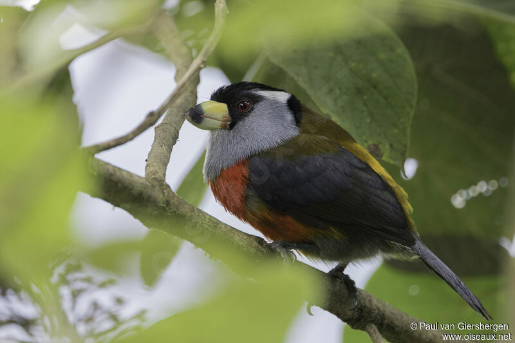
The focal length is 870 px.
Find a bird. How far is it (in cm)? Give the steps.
Position in the image: (306, 182)
Edge pixels: (198, 105), (489, 315)
Apparent size = sqrt((489 - 198)^2 + (315 - 105)^2) = 359 px
Real size: about 18.5 cm
Depth = focal length * real size / apparent size = 870 * 18.5 / 359 = 44.8 cm
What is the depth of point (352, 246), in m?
0.447
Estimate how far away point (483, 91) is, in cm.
50.3
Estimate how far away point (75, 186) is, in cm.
20.0
